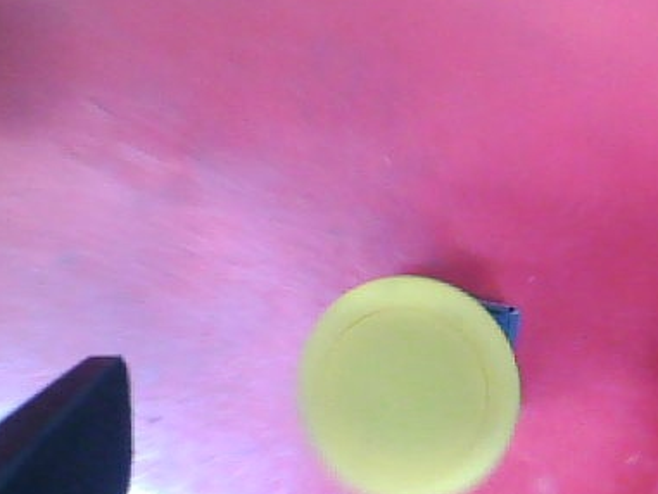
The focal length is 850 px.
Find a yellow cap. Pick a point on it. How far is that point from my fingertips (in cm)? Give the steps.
Where the fingertips would meet: at (405, 415), depth ≈ 12.0 cm
Yellow cap: at (411, 389), depth ≈ 15.1 cm
Forward = object depth − fingertip depth = 15.1 − 12.0 = 3.1 cm
Right of the fingertips ≈ 0.1 cm
Down from the fingertips ≈ 0.3 cm
Straight-line distance = √(forward² + right² + down²) = √(3.1² + 0.1² + 0.3²) = 3.1 cm
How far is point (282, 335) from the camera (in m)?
0.231
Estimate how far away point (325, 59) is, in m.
0.236
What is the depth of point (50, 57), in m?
0.245
